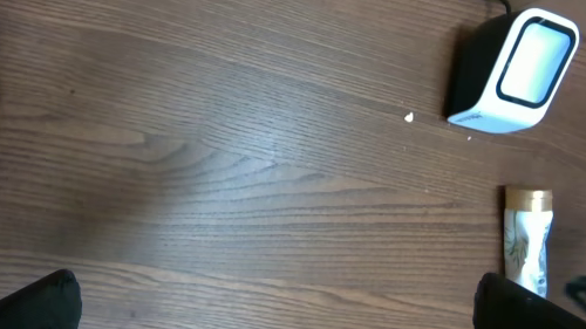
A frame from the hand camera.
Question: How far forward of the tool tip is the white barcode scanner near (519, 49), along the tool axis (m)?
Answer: roughly 0.320m

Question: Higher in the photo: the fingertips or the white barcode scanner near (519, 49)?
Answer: the white barcode scanner near (519, 49)

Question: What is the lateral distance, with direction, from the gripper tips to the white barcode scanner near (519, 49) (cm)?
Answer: right by 24.9cm

